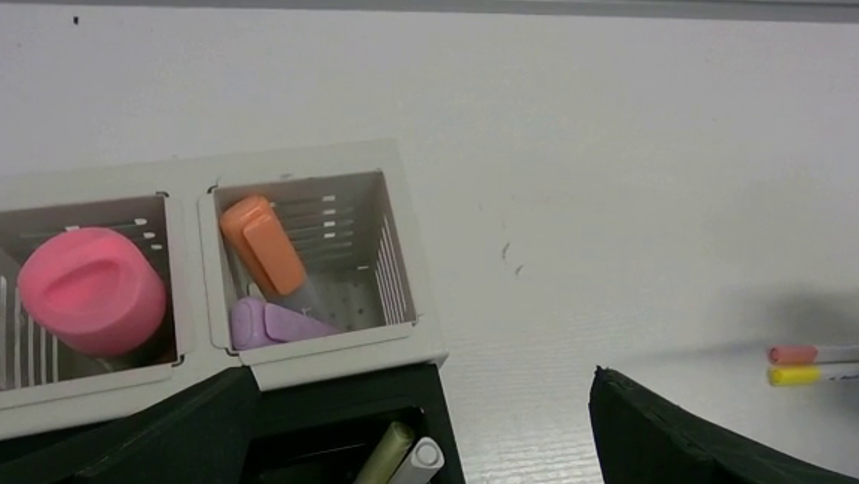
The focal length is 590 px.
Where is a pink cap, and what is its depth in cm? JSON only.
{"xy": [90, 286], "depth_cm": 20.4}
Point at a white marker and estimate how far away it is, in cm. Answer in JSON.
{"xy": [424, 459], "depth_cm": 20.9}
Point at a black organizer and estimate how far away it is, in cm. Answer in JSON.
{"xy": [310, 435], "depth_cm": 23.5}
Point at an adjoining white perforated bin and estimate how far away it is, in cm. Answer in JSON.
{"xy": [340, 200], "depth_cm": 27.8}
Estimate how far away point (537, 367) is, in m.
0.384
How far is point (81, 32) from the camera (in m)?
0.412
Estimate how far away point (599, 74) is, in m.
0.483
